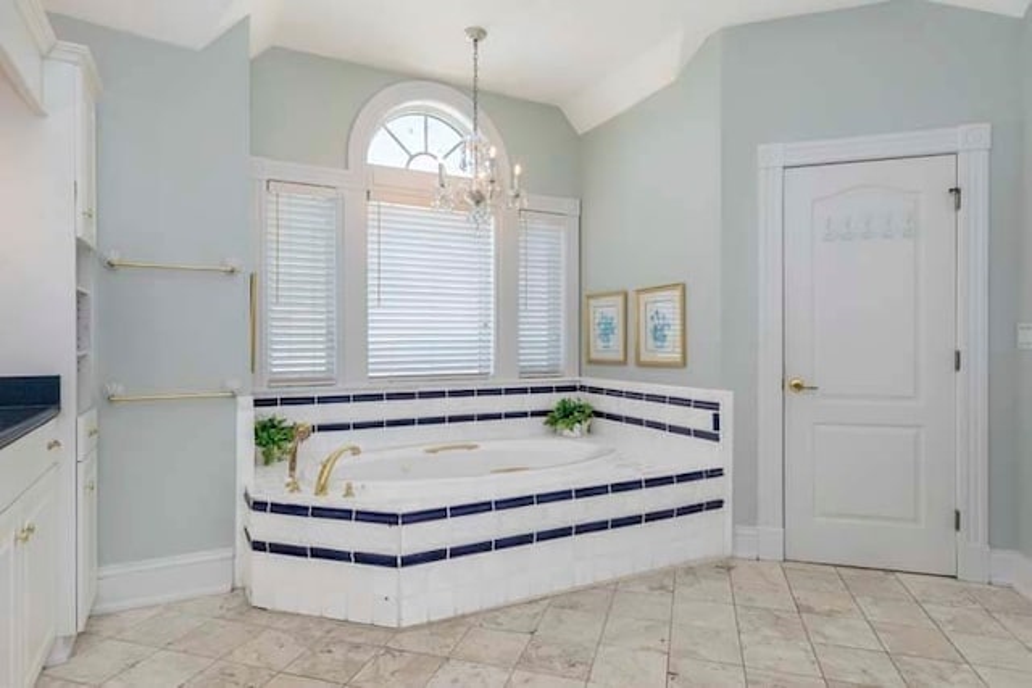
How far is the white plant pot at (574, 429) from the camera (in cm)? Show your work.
Opposite edges: (558, 434), (590, 426)
Actual size ~ 22.5 cm
Apparent size = sqrt((590 - 558)**2 + (434 - 426)**2) = 33 px
Focal length ~ 610 px
Distance from the camera = focal length * actual size / apparent size = 610 * 22.5 / 33 = 415.9 cm
